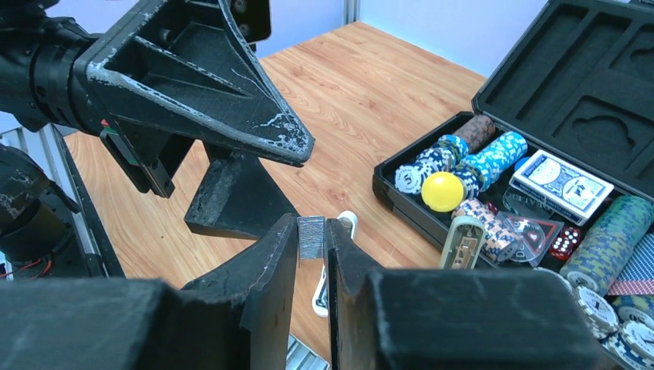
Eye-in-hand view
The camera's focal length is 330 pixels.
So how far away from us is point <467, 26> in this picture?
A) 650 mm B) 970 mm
A) 650 mm
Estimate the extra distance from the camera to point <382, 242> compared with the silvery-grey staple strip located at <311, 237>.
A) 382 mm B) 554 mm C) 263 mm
C) 263 mm
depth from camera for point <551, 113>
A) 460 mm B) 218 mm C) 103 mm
A) 460 mm
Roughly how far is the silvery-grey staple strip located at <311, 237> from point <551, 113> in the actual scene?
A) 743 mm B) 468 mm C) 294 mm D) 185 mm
B) 468 mm
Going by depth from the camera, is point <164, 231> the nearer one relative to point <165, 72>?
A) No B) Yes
A) No
